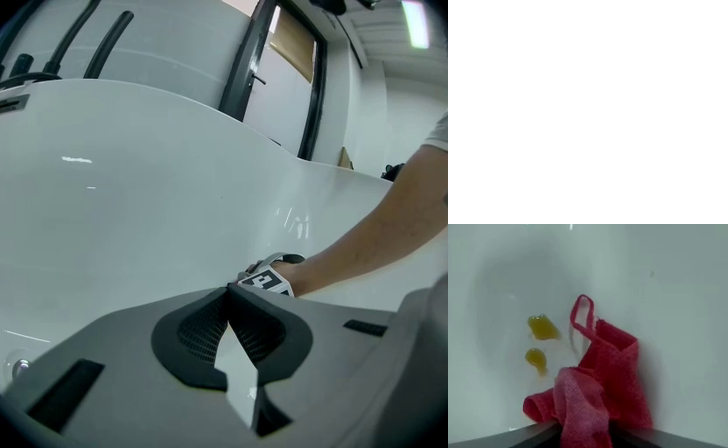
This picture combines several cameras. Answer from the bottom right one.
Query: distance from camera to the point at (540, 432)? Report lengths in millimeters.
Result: It's roughly 77 mm from the lens.
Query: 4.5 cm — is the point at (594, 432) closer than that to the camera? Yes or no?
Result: no
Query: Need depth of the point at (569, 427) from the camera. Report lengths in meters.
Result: Around 0.081 m.
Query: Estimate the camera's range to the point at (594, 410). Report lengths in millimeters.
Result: Estimated at 85 mm.
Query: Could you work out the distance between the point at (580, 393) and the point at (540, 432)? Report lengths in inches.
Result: Roughly 1.4 in in a straight line.
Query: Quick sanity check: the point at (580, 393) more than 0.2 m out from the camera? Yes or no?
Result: no
